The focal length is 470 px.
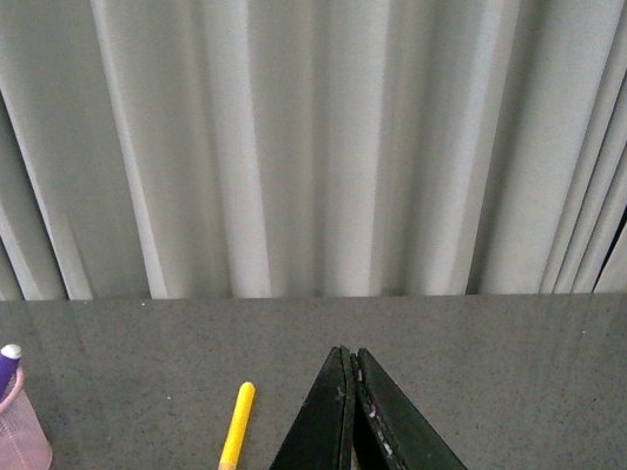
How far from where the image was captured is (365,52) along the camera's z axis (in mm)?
504

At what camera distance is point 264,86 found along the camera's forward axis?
1.700ft

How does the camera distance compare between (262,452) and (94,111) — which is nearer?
(262,452)

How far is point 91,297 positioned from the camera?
651mm

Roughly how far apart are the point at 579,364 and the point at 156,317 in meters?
0.510

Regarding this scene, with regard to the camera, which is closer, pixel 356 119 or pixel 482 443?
pixel 482 443

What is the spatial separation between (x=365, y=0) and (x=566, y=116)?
0.248 metres

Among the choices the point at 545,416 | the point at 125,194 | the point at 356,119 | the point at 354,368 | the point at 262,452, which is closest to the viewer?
the point at 354,368

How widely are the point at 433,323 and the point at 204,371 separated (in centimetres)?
28.6

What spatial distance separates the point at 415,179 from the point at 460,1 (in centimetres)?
21.3

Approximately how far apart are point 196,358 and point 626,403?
45.4 cm

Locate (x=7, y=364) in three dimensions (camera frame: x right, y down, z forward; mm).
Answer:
(-240, 101, 353)

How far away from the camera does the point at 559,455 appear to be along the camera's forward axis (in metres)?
0.413

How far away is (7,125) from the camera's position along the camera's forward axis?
0.535 metres

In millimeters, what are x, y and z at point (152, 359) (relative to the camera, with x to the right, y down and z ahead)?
(-186, 145, 530)

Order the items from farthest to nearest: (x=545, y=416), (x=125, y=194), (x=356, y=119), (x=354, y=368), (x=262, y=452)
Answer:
(x=125, y=194), (x=356, y=119), (x=545, y=416), (x=262, y=452), (x=354, y=368)

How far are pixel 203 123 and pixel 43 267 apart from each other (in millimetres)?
297

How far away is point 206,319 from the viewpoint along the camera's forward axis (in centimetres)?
60.0

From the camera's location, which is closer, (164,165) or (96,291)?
(164,165)

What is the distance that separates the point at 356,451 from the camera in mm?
76

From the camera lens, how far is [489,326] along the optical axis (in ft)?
1.919

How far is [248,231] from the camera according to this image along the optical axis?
61.0 cm

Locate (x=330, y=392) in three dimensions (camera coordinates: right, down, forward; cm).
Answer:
(0.3, 2.7, 8.0)
